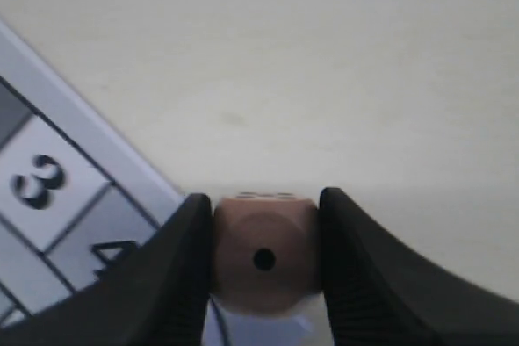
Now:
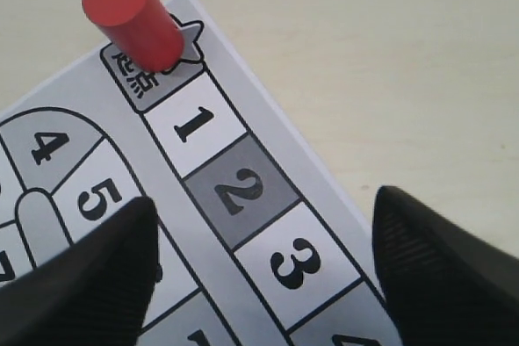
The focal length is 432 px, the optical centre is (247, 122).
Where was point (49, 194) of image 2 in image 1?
out of view
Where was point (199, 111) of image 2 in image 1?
out of view
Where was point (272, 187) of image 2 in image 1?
[1, 106]
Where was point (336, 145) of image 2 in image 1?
[70, 47]
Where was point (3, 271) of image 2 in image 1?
out of view
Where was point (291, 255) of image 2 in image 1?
[31, 174]
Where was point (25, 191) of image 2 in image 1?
out of view
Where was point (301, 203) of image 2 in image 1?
[37, 117]
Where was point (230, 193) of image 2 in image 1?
out of view
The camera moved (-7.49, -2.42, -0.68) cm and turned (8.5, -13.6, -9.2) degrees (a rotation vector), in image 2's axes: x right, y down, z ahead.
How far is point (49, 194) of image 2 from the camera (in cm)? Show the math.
In image 1: out of view, so can't triangulate
Depth by eye ≈ 24.6 cm
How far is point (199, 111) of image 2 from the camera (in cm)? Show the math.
In image 1: out of view, so can't triangulate
Depth by eye ≈ 24.5 cm
